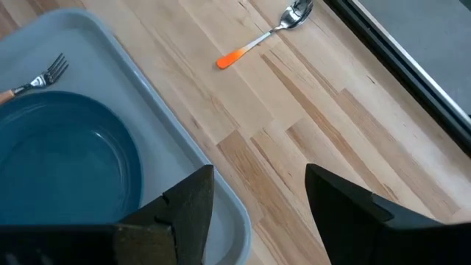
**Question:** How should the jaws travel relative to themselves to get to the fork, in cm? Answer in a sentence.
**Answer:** That's 29.6cm to the left, 1.1cm up and 26.6cm forward.

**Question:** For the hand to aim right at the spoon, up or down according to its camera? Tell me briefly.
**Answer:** Up, in the camera frame.

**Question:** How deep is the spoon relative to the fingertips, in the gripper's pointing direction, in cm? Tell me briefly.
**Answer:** Approximately 30.6cm.

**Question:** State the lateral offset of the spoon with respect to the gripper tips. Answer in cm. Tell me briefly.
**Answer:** Probably 7.3cm to the right.

